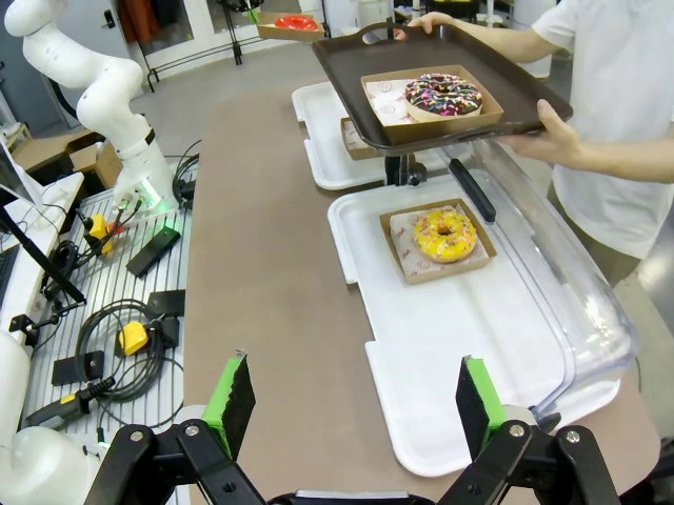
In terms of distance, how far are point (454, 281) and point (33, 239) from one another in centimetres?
111.8

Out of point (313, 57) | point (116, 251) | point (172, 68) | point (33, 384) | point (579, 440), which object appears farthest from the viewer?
point (172, 68)

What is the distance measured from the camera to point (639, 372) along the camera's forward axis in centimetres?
115.6

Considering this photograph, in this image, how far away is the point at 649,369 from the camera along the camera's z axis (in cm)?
115.3

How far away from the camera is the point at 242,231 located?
66.5cm

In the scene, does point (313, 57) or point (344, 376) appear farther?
point (313, 57)

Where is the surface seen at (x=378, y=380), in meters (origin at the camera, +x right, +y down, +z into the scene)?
(0.048, 0.141, 0.438)

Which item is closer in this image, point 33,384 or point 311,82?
point 33,384

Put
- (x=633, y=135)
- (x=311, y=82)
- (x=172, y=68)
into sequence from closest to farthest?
(x=633, y=135) → (x=311, y=82) → (x=172, y=68)

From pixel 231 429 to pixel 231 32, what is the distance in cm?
421.7

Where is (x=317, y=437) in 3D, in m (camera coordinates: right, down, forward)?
(-0.025, 0.211, 0.427)

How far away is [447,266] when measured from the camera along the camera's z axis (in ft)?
1.74

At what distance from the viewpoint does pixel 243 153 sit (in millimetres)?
830

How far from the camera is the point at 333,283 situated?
0.57 m

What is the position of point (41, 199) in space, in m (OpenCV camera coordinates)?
(-0.835, -0.176, 0.839)

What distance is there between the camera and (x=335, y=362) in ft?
1.60

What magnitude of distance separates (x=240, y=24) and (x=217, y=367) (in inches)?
156.92

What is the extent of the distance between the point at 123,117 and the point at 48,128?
399.6 centimetres

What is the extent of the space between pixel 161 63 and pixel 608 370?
4.47m

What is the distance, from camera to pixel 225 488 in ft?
0.24

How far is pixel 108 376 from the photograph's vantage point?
2.164 feet

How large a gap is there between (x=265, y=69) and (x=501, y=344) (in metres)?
3.43
